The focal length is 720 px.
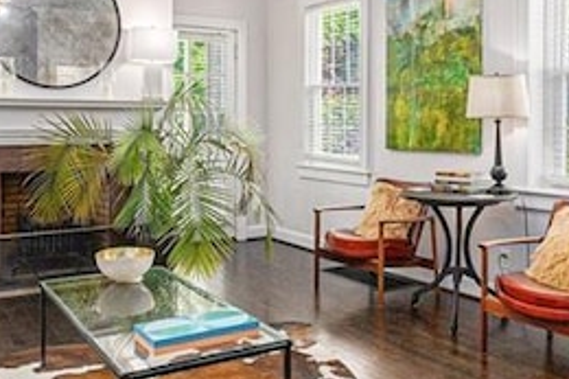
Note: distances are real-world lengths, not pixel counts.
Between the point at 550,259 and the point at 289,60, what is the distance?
11.8 ft

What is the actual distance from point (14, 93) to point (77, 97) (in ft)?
1.48

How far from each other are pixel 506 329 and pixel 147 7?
12.0 ft

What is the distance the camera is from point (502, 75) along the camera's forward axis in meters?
4.23

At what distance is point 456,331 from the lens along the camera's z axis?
13.1 feet

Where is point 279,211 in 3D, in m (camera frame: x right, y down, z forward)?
(-0.05, 0.19, 6.85)

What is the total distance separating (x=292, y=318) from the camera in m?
4.31

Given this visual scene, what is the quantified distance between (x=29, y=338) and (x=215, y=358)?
75.3 inches

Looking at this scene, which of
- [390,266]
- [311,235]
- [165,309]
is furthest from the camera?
[311,235]

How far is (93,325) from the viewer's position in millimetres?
2727

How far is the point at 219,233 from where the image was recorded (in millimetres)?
3725

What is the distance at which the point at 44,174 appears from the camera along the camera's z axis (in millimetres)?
5172

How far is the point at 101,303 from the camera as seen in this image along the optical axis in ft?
9.84

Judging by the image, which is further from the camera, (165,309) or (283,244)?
(283,244)

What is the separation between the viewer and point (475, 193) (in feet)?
13.9

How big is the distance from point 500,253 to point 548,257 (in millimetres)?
1031

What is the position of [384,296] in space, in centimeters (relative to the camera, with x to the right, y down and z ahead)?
(64, 67, 471)

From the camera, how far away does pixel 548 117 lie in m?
4.25

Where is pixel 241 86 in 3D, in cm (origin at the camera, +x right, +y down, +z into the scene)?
(-40, -99, 679)

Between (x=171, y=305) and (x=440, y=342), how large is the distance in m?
1.59

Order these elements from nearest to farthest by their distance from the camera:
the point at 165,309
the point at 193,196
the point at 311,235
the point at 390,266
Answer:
the point at 165,309
the point at 193,196
the point at 390,266
the point at 311,235

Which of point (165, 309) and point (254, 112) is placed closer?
point (165, 309)

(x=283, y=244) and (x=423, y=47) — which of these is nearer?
(x=423, y=47)
